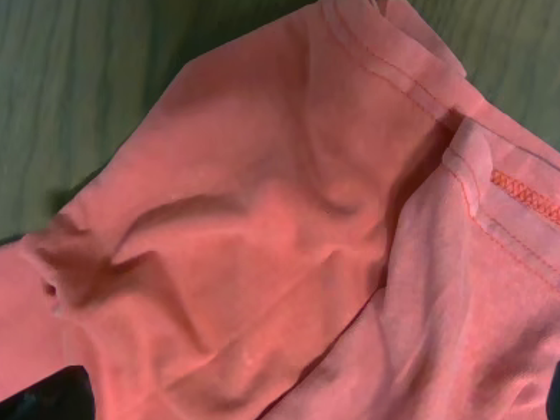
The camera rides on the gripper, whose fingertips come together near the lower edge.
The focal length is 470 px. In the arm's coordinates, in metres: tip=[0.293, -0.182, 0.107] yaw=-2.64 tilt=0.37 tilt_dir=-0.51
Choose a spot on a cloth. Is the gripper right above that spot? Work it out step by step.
Cloth: at (331, 264)
Where the gripper would land: (371, 281)
Offset right in the picture ≈ -0.018 m
Offset up in the picture ≈ 0.007 m
Picture right, in the arm's axes = (cos(yaw), sin(yaw)) = (cos(-2.64), sin(-2.64)) = (-0.877, -0.481)
Picture up, in the arm's axes = (-sin(yaw), cos(yaw)) = (0.481, -0.877)
Move = offset right * picture right + offset up * picture up = -0.018 * (-0.877, -0.481) + 0.007 * (0.481, -0.877) = (0.019, 0.003) m
Goal = tip + move = (0.293, -0.182) + (0.019, 0.003) = (0.312, -0.179) m
Distance to move = sqrt(0.019^2 + 0.003^2) = 0.019 m
Lined up (within 0.02 m)? 0.019 < 0.02, so yes
